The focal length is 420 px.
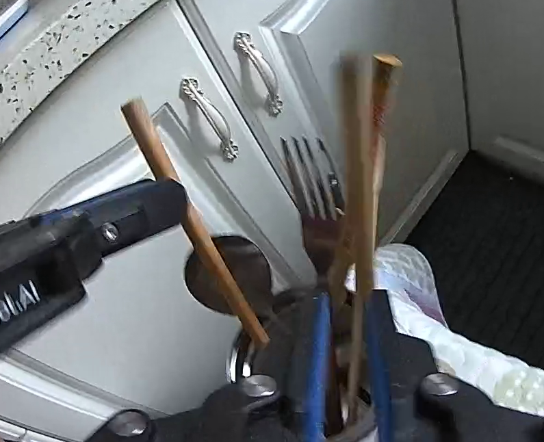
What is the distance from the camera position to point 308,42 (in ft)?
1.471

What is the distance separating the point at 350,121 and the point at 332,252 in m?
0.066

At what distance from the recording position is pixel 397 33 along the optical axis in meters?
0.548

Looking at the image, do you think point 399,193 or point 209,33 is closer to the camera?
point 209,33

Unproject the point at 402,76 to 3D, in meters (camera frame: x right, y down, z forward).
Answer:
(0.196, -0.222, 0.598)

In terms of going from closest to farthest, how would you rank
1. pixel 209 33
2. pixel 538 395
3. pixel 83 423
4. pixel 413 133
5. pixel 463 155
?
pixel 538 395
pixel 209 33
pixel 83 423
pixel 413 133
pixel 463 155

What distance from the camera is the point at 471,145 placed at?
2.913 ft

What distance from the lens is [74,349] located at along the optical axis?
0.404 metres

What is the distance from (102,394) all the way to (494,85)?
821 mm

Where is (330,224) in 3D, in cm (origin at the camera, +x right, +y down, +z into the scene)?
(2.5, 0.2, 18.0)

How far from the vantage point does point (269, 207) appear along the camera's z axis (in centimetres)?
52.4

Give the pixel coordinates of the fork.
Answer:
(315, 183)

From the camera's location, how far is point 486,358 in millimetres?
257

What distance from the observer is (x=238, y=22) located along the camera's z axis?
37.8cm

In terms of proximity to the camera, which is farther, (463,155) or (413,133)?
(463,155)

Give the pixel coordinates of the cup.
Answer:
(246, 354)

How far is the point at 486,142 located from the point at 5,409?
3.222 ft

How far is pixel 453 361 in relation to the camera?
265mm

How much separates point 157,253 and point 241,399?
1.227 ft
